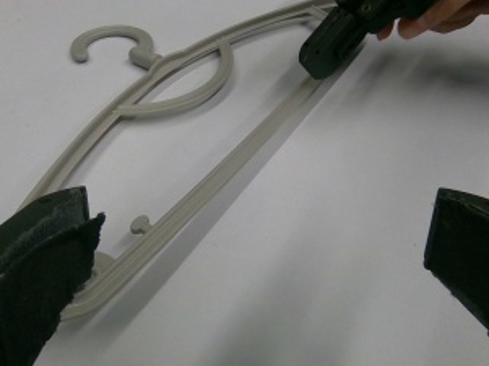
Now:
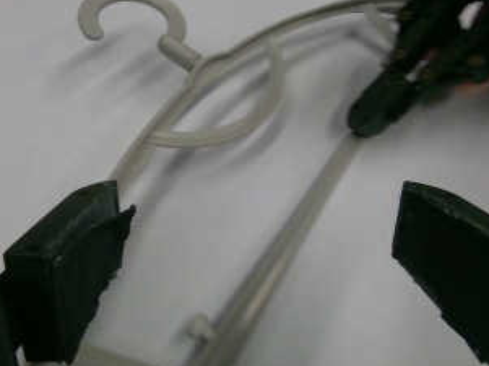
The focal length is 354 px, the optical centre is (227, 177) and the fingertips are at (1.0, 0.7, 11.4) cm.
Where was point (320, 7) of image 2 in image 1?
[267, 13]
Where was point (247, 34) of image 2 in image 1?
[201, 38]
